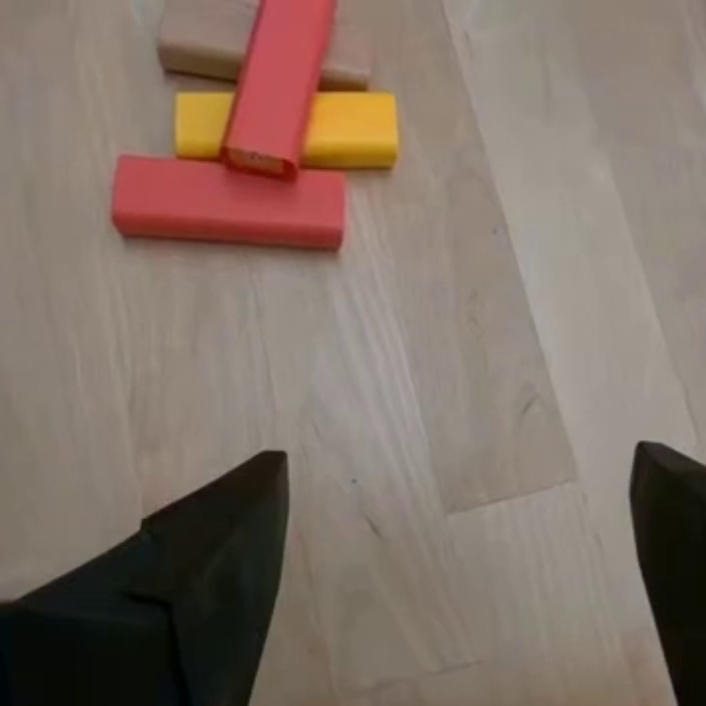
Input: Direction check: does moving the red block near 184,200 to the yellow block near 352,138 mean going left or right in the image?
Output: right
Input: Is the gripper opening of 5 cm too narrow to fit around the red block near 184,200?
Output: no
